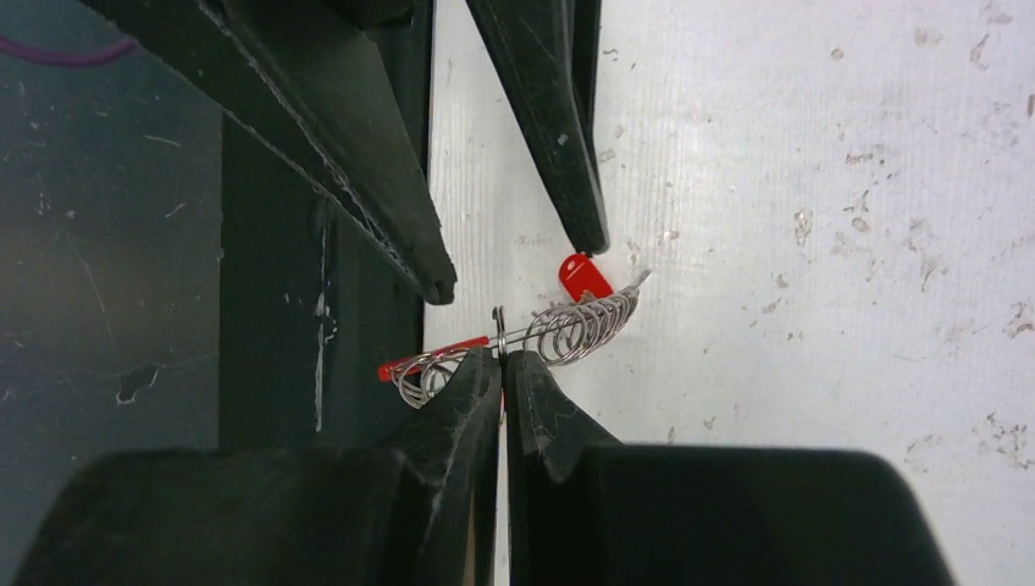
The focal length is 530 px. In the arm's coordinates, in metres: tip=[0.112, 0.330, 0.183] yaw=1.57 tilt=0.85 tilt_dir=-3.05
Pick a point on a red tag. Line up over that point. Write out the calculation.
Red tag: pixel (580, 275)
Where the gripper would land: (537, 312)
Offset right in the image ≈ 0.025 m
Offset up in the image ≈ 0.023 m
Image right, in the arm's axes = (cos(yaw), sin(yaw)) = (cos(1.57), sin(1.57)) = (0.001, 1.000)
Image up, in the arm's axes = (-sin(yaw), cos(yaw)) = (-1.000, 0.001)
Move = offset right * image right + offset up * image up = 0.025 * (0.001, 1.000) + 0.023 * (-1.000, 0.001) = (-0.023, 0.025) m
New position = tip + move = (0.112, 0.330) + (-0.023, 0.025) = (0.089, 0.355) m
Length of the move = sqrt((-0.023)^2 + 0.025^2) = 0.034 m
Already lined up (within 0.02 m)? 0.034 >= 0.02, so no
